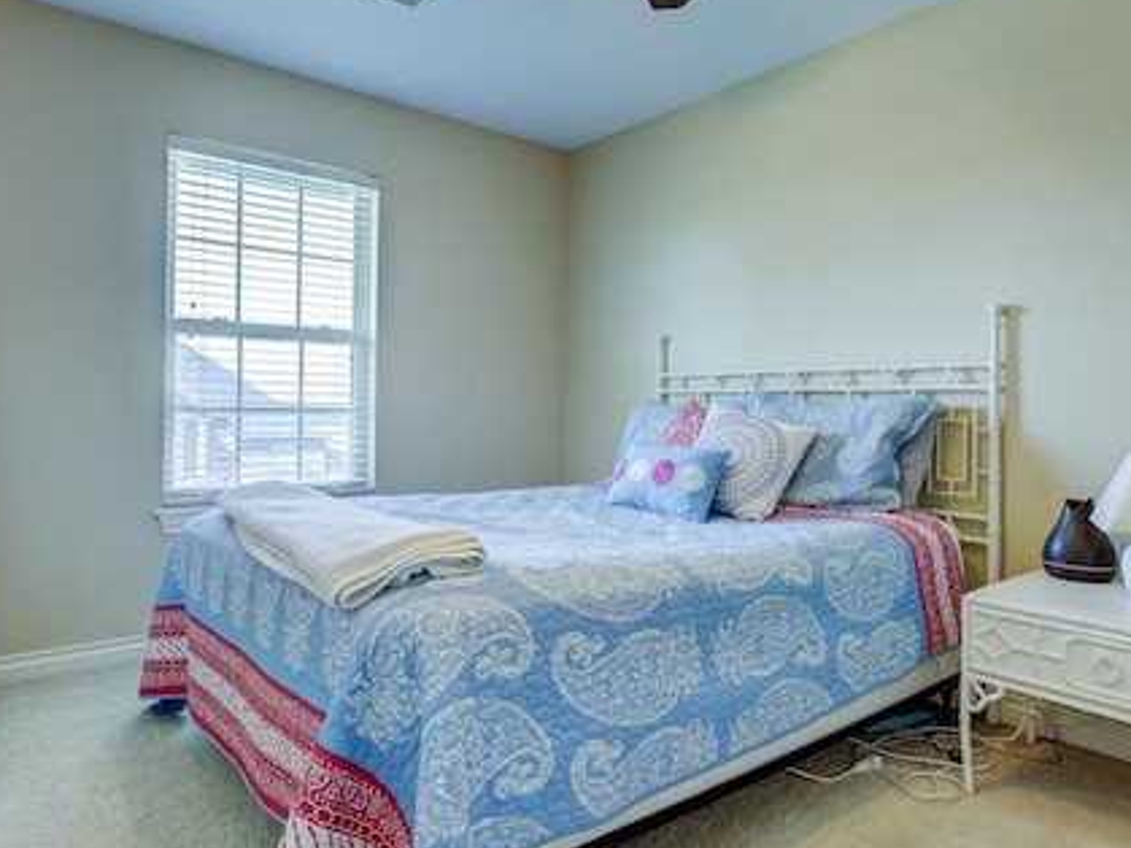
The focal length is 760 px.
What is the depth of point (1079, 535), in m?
2.27
